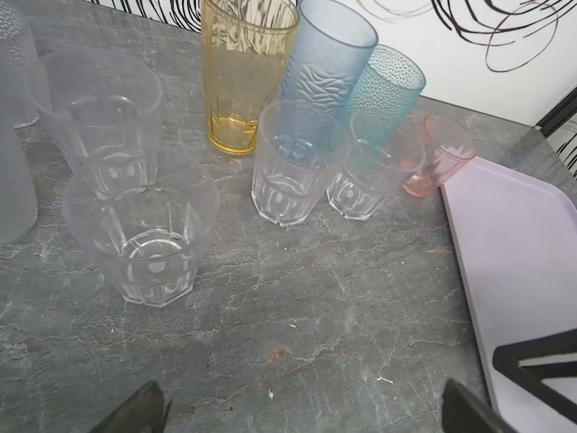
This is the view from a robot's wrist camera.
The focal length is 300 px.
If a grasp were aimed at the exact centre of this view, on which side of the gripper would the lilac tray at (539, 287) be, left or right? Right
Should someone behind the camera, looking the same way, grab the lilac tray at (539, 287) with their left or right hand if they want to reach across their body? Left
